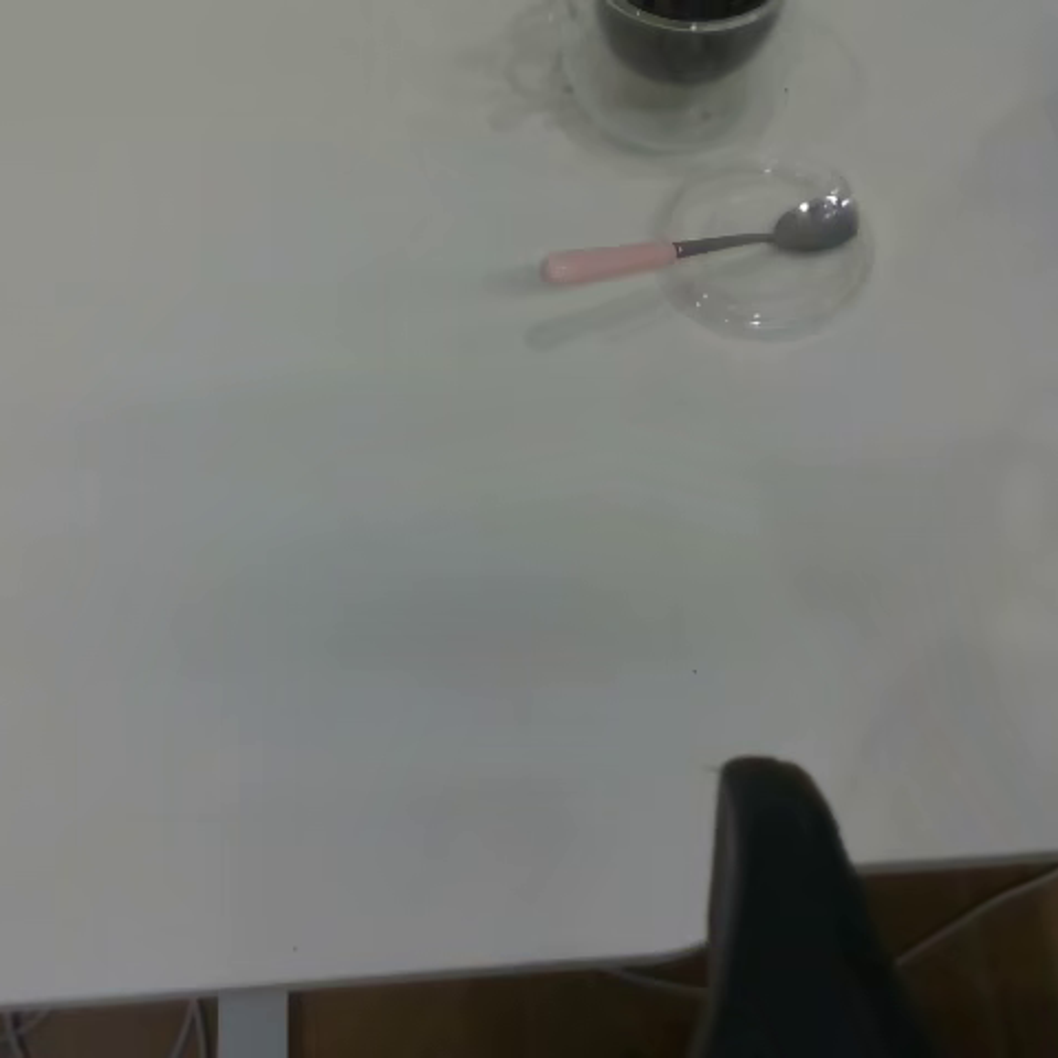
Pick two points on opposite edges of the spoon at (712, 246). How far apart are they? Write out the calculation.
Actual size ~ 13.3 cm
Edges: (548, 282), (857, 216)
Size in the image = sqrt((857 - 548)**2 + (282 - 216)**2) = 316 px
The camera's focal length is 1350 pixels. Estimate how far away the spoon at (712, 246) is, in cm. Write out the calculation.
Depth = focal length * actual size / size in the image = 1350 * 13.3 / 316 = 56.8 cm
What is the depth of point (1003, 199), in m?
0.58
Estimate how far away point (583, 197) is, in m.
0.58
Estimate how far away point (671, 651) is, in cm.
49.5
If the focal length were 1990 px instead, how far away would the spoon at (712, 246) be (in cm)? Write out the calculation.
Depth = focal length * actual size / size in the image = 1990 * 13.3 / 316 = 83.8 cm
